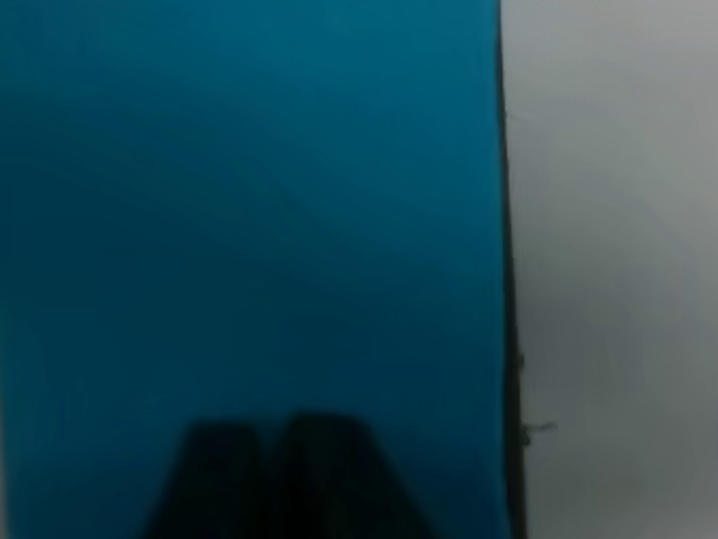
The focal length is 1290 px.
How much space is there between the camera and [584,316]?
0.403 ft

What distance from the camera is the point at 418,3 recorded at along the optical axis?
4.63 inches

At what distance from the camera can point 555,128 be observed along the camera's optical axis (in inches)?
4.70

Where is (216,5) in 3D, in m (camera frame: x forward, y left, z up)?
(0.116, 0.013, 0.024)

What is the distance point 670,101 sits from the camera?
118mm

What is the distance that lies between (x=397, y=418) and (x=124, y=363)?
2.6 centimetres

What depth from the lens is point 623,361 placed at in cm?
12.3

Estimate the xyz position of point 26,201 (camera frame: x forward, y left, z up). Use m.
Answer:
(0.120, 0.031, 0.006)

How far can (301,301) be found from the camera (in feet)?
0.399

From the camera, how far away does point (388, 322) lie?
12.2cm

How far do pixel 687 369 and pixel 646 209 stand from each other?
1.5 centimetres

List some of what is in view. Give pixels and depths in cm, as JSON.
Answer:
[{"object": "eraser", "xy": [216, 139], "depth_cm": 11.9}]

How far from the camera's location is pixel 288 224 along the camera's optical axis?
120mm

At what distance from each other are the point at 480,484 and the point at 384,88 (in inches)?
1.51
